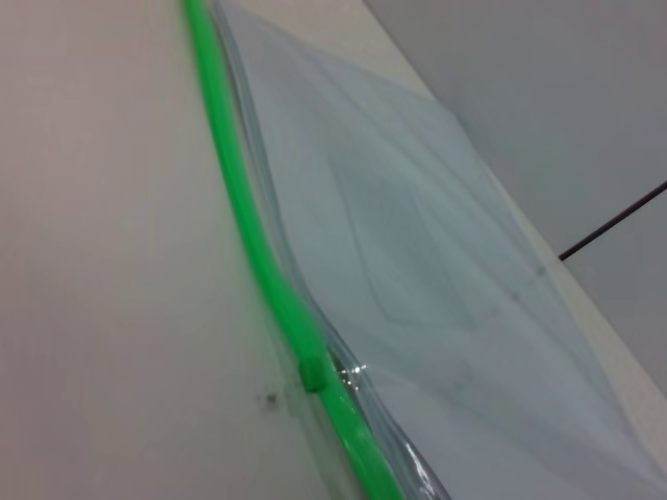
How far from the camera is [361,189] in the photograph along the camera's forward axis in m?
0.35

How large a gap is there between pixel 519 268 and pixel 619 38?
0.541 ft

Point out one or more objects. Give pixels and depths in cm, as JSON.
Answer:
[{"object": "zipper", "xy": [249, 234], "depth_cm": 26.5}, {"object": "bag", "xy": [447, 302], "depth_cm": 33.3}, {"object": "slider", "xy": [313, 373], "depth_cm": 23.9}]

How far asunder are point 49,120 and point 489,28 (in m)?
0.34

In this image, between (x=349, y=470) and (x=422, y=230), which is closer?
(x=349, y=470)

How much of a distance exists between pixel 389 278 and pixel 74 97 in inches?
6.34

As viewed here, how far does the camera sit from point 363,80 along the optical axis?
0.43m

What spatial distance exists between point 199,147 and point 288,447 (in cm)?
13.9

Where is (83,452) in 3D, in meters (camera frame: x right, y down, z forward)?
(-0.070, 0.055, 0.173)

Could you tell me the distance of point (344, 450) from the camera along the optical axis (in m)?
0.23

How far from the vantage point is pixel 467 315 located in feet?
1.11

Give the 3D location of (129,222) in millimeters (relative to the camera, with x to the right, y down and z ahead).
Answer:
(-77, -11, 232)

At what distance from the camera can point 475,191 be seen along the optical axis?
0.44 meters

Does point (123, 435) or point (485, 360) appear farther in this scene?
point (485, 360)

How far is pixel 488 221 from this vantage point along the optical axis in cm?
42.6

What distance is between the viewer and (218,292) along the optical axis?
0.24 meters

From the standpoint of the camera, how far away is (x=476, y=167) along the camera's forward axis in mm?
472

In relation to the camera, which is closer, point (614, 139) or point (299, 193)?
point (299, 193)
